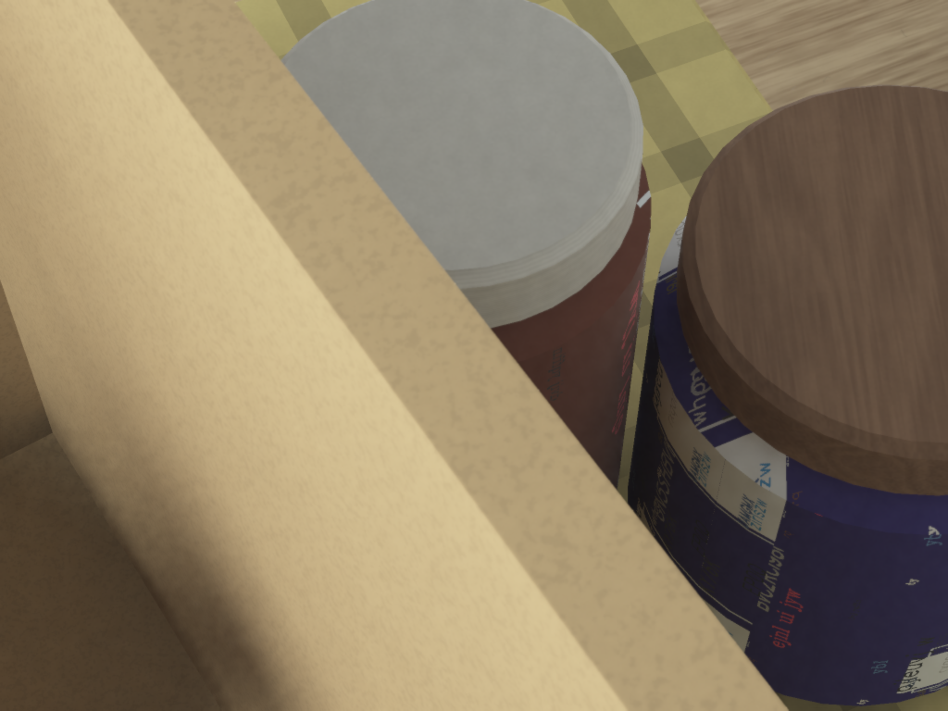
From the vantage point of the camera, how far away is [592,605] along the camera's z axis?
0.488ft

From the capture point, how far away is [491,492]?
0.15 meters

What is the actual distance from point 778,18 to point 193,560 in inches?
44.24

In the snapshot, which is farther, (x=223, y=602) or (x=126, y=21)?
(x=223, y=602)

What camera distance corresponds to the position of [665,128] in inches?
18.18

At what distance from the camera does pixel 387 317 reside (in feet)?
0.54

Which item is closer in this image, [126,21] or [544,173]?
[126,21]

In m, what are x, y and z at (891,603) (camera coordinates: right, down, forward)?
(0.072, 0.043, 0.337)

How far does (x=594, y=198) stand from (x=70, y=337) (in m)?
0.09

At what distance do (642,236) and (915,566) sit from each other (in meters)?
0.07

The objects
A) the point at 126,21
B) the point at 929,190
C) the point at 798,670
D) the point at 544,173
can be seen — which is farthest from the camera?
the point at 798,670

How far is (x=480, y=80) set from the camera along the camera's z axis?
0.30 m

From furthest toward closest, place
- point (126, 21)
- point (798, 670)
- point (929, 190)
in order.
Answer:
point (798, 670), point (929, 190), point (126, 21)

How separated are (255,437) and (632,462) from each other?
0.18 metres

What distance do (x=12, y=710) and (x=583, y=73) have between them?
17.1 cm

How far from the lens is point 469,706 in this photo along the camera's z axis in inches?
7.42

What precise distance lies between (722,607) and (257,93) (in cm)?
20.8

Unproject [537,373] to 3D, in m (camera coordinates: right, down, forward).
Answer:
(0.010, 0.003, 0.302)

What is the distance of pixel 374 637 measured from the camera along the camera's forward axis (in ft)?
0.70

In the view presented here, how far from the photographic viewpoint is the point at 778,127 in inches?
13.31

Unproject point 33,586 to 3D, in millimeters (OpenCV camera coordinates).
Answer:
(-89, 46, 391)

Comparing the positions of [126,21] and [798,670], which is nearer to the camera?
[126,21]

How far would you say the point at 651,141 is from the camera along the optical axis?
45.9 centimetres
